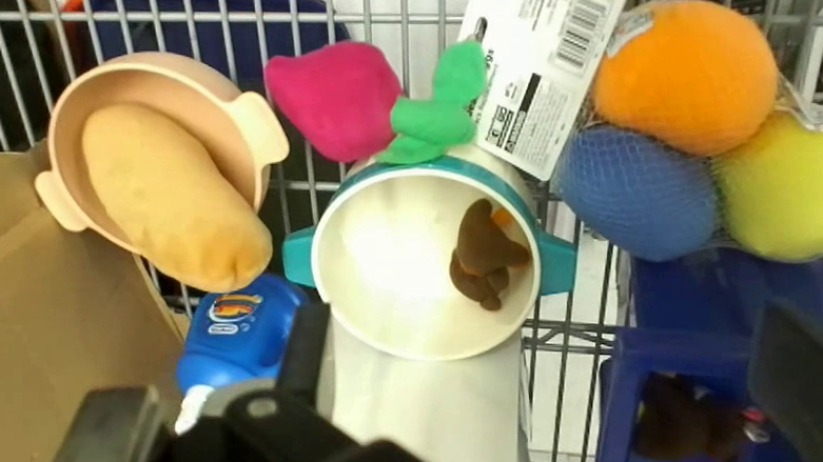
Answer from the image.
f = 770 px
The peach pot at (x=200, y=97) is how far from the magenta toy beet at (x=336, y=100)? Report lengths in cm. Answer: 7.5 cm.
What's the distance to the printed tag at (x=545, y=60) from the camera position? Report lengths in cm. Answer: 38.2 cm.
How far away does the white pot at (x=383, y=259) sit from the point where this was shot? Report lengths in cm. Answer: 46.9 cm.
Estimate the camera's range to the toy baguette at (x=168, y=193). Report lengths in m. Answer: 0.399 m.
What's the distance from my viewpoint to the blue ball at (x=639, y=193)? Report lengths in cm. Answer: 36.9 cm.
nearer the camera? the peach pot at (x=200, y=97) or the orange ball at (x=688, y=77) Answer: The orange ball.
